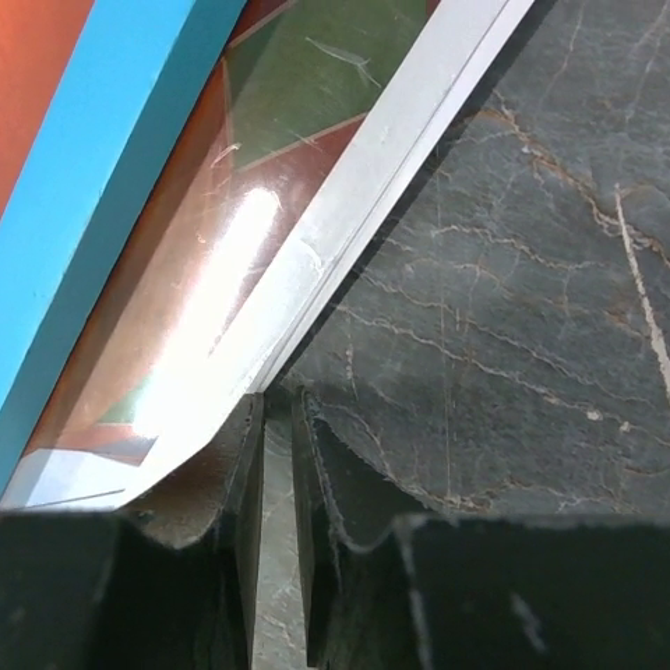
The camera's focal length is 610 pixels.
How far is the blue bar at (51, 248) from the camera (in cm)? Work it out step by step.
Actual size ≈ 2.6 cm
Edge pixels: (0, 223), (106, 276)
Size in the image = √((106 − 0)² + (276 − 223)²) = 119 px
Depth = focal length × actual size / size in the image = 610 × 2.6 / 119 = 13.3 cm
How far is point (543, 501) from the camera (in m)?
0.143
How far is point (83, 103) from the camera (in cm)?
12.9
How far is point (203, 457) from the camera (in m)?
0.100
